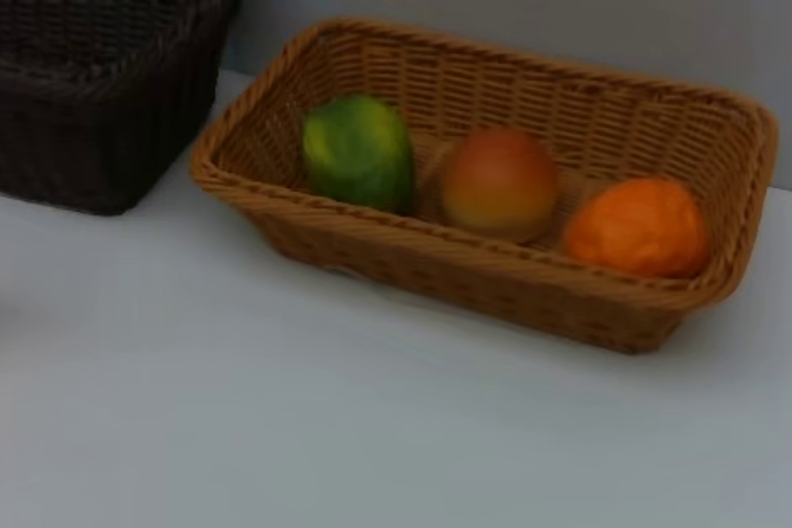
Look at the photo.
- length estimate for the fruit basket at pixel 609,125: 280 mm
